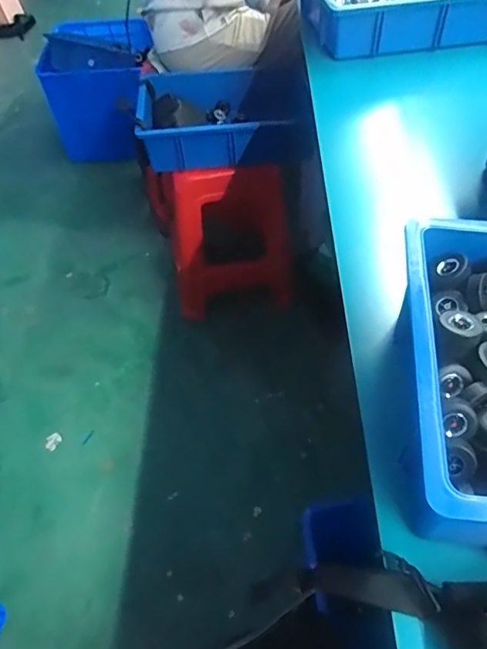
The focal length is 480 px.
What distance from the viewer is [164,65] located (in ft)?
4.877

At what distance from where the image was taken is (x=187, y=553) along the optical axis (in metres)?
1.062

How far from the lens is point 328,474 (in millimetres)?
1136

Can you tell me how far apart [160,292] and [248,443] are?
0.632m

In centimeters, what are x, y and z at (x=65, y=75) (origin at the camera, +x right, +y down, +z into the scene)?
(-63.1, -87.5, 185.3)

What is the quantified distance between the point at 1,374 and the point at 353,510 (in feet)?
3.609

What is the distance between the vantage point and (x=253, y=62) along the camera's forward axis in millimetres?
1374

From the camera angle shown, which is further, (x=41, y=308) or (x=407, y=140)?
(x=41, y=308)

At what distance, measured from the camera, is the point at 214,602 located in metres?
0.966

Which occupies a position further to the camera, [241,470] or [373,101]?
[241,470]

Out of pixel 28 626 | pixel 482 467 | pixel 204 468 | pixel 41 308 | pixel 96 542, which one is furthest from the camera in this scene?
pixel 41 308

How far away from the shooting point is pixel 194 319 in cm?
151.5

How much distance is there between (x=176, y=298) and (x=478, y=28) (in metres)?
1.029

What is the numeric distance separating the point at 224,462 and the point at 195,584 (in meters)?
0.306

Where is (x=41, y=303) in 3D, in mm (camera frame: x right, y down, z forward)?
(-639, -60, 1572)

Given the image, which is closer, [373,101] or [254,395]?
[373,101]

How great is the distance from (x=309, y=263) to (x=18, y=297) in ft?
3.069

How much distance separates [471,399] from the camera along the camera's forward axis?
0.381 m

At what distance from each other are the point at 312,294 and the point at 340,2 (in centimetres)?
71.3

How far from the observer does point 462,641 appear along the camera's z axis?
307mm

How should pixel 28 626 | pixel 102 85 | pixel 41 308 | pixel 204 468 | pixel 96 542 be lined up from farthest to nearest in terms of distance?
pixel 102 85, pixel 41 308, pixel 204 468, pixel 96 542, pixel 28 626

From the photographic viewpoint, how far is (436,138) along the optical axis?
1.074 meters

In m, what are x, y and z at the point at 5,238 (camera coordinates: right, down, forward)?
(-0.878, -0.309, 1.874)
